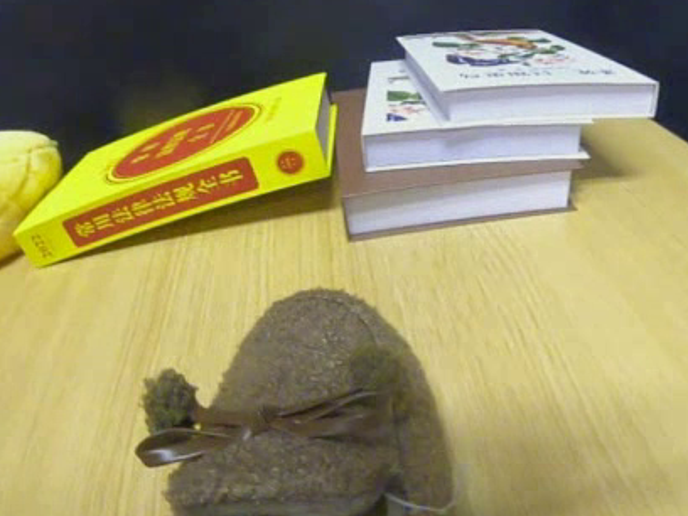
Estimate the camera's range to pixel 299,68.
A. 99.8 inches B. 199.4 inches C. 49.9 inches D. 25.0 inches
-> D
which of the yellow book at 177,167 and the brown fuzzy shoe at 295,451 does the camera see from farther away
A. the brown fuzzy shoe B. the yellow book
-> B
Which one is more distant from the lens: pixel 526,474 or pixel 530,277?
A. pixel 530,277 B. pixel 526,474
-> A
